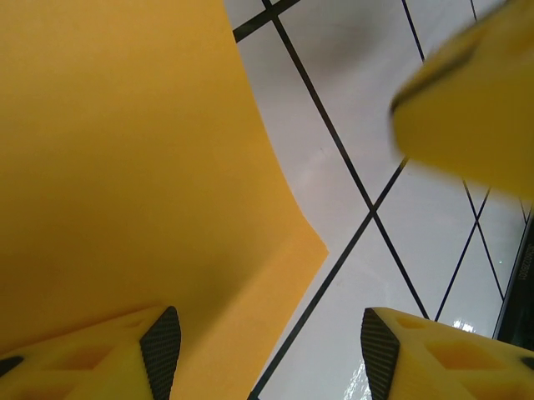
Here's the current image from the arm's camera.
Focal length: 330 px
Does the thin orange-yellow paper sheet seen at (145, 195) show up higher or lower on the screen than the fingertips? higher
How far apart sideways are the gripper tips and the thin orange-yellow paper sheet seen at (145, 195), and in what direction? left 0.035 meters
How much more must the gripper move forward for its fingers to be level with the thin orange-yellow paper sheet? 0.015 meters
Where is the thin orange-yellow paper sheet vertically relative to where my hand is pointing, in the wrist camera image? up 0.033 meters
